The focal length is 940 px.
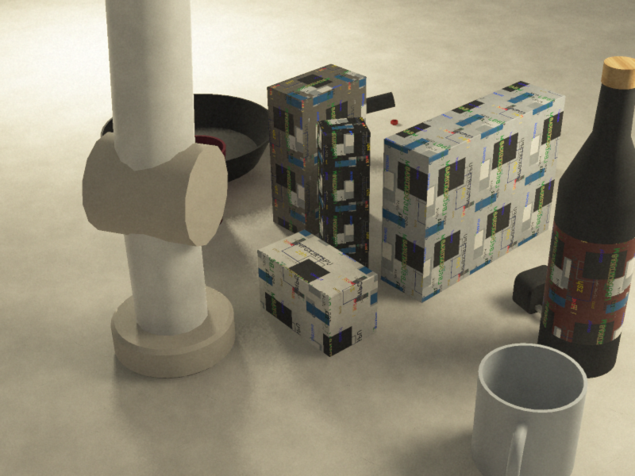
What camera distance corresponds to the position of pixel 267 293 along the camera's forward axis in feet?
3.20

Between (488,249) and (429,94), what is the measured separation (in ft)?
1.64

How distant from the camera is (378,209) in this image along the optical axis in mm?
1173

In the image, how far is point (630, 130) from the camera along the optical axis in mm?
786

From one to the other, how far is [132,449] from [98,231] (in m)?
0.39

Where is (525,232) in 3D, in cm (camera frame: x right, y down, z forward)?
(24.3, -0.6, 109.0)

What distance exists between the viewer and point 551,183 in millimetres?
1086

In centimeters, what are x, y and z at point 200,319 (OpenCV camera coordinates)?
(-11.4, 7.9, 91.0)

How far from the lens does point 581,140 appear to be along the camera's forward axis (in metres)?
1.33

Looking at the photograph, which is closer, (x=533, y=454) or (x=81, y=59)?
(x=533, y=454)

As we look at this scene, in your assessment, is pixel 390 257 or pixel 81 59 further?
pixel 81 59

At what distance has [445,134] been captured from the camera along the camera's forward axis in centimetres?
95.2

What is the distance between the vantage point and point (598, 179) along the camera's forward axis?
792mm

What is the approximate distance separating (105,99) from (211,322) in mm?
688

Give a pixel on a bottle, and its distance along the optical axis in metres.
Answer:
(594,233), 0.808 metres

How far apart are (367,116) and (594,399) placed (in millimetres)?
670

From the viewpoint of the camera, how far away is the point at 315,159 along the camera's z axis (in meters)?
1.07

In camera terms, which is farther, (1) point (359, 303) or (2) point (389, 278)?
(2) point (389, 278)
